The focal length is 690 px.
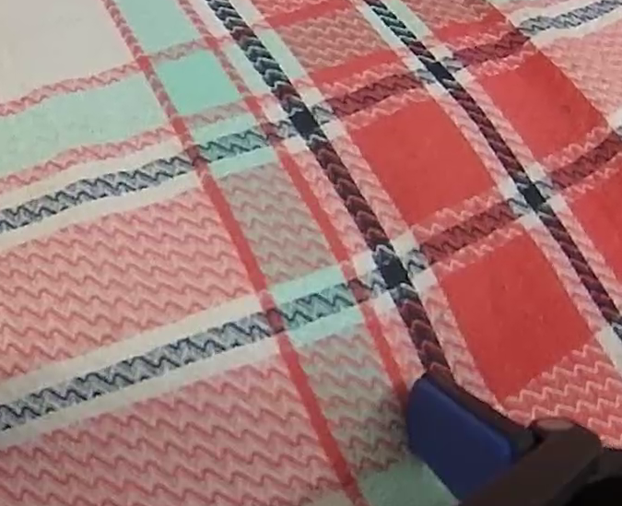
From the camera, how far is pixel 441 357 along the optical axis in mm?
147

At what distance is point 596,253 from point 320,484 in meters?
0.09

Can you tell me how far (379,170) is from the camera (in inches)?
6.76

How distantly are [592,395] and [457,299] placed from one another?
0.129 ft

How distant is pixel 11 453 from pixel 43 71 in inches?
4.20

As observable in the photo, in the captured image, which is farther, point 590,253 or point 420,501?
point 590,253

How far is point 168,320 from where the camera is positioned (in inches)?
5.64

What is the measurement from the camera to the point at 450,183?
0.564 feet

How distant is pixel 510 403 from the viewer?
14.3 centimetres

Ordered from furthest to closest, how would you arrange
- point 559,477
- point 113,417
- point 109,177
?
point 109,177 > point 113,417 > point 559,477

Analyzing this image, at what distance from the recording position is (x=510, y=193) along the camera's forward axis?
17.3 cm

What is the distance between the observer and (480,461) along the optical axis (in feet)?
0.35

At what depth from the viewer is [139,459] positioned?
12.7 centimetres

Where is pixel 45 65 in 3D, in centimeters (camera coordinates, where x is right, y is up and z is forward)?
(-7.3, 5.3, 17.7)

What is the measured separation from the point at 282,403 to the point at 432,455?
1.31 inches

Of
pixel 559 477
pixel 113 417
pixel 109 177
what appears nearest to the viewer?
pixel 559 477

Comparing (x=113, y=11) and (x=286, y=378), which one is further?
(x=113, y=11)

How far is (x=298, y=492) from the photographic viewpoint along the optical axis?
128 mm

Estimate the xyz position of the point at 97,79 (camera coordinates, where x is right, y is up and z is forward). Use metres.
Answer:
(-0.057, 0.047, 0.177)

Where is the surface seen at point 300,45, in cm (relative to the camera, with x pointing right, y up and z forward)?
(-0.2, 5.9, 19.2)

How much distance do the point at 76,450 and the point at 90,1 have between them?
0.14m

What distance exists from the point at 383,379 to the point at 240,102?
8.2cm

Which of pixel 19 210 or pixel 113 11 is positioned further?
pixel 113 11
